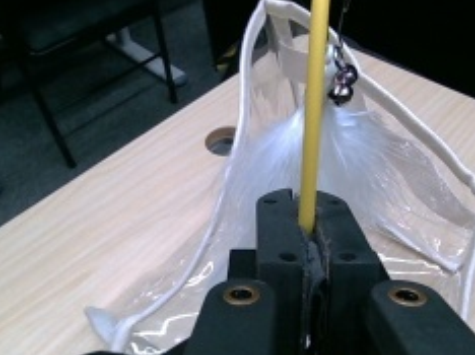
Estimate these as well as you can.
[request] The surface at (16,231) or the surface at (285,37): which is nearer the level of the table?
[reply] the surface at (16,231)
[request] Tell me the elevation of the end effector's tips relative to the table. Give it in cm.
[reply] 25.3 cm
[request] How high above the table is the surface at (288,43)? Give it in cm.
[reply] 18.2 cm
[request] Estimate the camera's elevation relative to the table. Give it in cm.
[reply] 34.5 cm
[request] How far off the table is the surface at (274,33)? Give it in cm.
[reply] 18.9 cm
